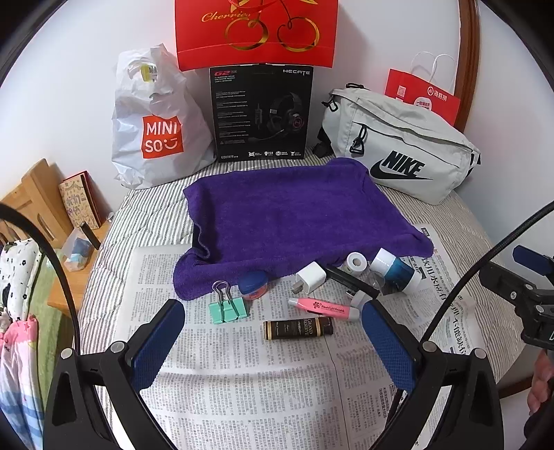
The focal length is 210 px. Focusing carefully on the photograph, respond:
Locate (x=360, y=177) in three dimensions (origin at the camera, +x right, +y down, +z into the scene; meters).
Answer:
(0.179, -0.129, 0.396)

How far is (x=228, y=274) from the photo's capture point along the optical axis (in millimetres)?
252

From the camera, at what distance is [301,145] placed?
18.44 inches

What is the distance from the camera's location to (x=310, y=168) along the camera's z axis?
400 mm

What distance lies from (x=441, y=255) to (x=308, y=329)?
28.4 centimetres

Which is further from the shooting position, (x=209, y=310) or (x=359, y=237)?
(x=359, y=237)

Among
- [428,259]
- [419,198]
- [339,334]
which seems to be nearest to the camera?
[339,334]

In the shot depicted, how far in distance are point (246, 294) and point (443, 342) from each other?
28.3cm

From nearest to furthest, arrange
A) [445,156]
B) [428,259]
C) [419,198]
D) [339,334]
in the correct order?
[339,334] → [428,259] → [445,156] → [419,198]

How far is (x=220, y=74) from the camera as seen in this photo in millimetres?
314

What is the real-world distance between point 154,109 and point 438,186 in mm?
588

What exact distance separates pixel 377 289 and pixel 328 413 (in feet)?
0.58

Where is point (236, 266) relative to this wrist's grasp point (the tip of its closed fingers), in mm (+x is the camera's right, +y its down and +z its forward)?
(-43, -5, 118)

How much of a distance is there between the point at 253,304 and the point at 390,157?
15.32 inches

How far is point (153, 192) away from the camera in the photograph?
406 mm

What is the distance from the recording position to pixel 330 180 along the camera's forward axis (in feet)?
1.35

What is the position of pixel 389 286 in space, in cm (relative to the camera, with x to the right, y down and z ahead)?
(16.7, 6.5, 26.9)

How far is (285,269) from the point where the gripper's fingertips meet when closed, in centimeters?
13.8

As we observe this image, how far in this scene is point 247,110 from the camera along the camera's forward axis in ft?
1.27

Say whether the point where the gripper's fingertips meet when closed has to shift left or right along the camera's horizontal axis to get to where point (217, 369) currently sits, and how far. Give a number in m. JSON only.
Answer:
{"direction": "left", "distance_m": 0.061}

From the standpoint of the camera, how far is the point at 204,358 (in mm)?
204

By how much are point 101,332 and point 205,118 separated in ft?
1.53

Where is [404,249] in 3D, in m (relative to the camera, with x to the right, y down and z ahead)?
(0.209, 0.013, 0.293)

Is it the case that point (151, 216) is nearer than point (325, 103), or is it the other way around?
point (151, 216)

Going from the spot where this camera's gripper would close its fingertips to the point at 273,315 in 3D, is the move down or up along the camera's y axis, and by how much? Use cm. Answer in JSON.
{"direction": "down", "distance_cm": 5.6}

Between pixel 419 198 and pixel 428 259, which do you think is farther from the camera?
pixel 419 198

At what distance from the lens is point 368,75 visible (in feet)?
1.31
